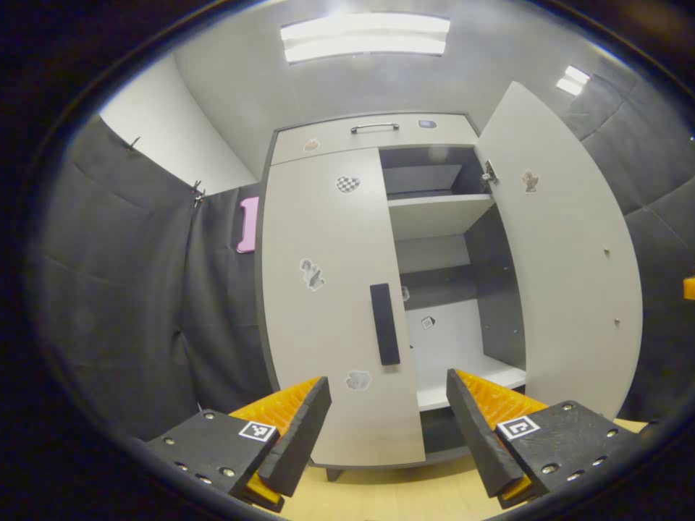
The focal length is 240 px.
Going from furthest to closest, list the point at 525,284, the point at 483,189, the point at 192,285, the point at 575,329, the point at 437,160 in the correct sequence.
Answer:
the point at 192,285, the point at 437,160, the point at 483,189, the point at 525,284, the point at 575,329

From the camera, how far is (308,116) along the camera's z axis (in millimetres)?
1814

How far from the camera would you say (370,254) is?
1.331ft

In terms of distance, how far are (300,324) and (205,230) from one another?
40.31 inches

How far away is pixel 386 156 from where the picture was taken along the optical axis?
1.663 feet

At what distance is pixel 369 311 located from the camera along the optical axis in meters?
0.380

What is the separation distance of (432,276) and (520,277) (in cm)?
31.3

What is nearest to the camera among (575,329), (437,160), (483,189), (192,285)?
(575,329)

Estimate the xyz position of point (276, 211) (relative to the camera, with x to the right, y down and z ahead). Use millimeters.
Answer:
(-152, -116, 465)

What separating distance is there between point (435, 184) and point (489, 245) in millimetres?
312

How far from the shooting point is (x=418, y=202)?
0.456 meters

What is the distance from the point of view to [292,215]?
0.455 m

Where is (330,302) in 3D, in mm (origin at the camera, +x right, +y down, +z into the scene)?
(-31, 83, 397)

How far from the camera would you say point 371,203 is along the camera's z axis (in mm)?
432

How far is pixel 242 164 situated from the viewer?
2.396 m

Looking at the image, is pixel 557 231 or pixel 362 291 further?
pixel 362 291

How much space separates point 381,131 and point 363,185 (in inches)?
7.84

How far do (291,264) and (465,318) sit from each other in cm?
52.7

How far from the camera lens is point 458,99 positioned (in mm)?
1457

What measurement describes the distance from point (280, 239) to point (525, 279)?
1.581ft

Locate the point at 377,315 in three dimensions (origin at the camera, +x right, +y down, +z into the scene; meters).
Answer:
(0.044, 0.095, 0.341)
